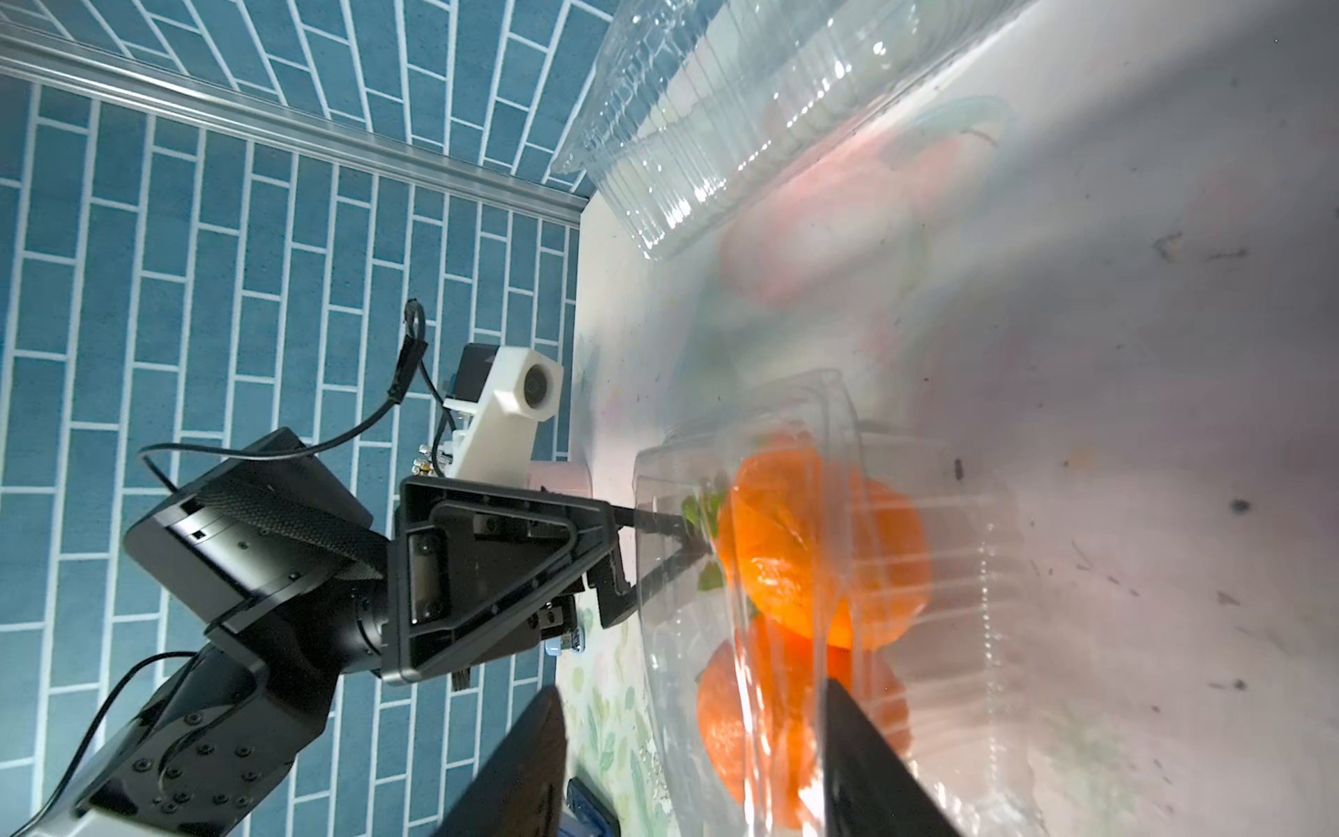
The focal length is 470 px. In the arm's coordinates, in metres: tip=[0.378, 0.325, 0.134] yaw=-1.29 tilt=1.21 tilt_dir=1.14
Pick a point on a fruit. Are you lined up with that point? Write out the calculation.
Fruit: pixel (769, 789)
Where the gripper would land if lowered straight down: (1020, 643)
Gap right in the picture ≈ -0.010 m
Gap up in the picture ≈ -0.024 m
Picture right, in the arm's axes = (cos(yaw), sin(yaw)) = (cos(-1.29), sin(-1.29)) = (0.277, -0.961)
Picture up, in the arm's axes = (-sin(yaw), cos(yaw)) = (0.961, 0.277)
Move = gap right × picture right + gap up × picture up = -0.010 × (0.277, -0.961) + (-0.024) × (0.961, 0.277) = (-0.026, 0.003) m
New position = tip + move = (0.378, 0.325) + (-0.026, 0.003) = (0.352, 0.328) m
Length of the move = √((-0.026)² + 0.003²) = 0.026 m
Lined up (within 0.02 m)? 0.026 ≥ 0.02, so no
